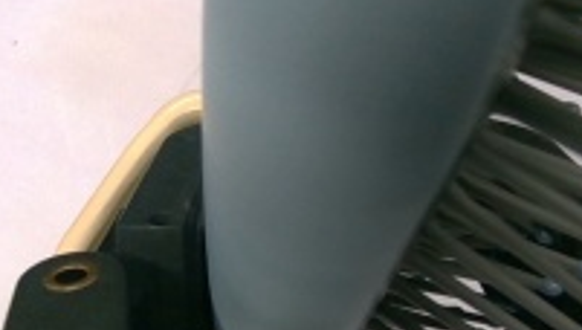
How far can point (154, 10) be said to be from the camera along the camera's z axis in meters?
0.352

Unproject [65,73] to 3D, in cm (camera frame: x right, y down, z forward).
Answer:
(-12.1, -4.9, 33.7)

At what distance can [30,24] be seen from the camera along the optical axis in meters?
0.360

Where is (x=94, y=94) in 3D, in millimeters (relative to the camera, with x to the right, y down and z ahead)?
(-102, -37, 328)

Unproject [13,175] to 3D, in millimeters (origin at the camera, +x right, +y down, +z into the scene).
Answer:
(-136, 5, 309)

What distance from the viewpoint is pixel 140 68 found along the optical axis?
33.1 centimetres

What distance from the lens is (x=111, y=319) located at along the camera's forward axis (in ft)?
0.216

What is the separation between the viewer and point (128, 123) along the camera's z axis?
0.314 meters

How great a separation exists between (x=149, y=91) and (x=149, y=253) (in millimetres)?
255

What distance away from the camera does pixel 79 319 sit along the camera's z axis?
0.066 meters

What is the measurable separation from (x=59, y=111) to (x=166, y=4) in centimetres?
8.4

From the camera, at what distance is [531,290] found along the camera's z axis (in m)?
0.074

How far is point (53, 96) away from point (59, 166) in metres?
0.044

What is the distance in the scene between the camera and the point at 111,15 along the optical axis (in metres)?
0.354

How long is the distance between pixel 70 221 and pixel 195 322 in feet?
0.750

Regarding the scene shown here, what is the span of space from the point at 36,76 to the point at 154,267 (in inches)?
11.58

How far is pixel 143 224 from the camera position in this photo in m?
0.079

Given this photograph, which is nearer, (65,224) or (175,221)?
(175,221)

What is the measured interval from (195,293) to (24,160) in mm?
261
